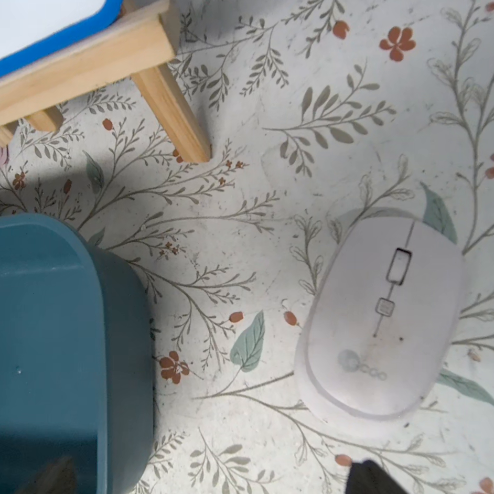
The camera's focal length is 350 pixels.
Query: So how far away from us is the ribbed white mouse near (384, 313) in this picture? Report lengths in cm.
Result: 15.4
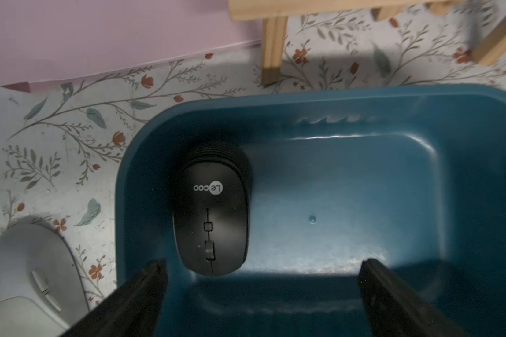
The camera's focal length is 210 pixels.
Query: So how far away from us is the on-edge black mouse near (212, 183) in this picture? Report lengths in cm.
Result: 14.4
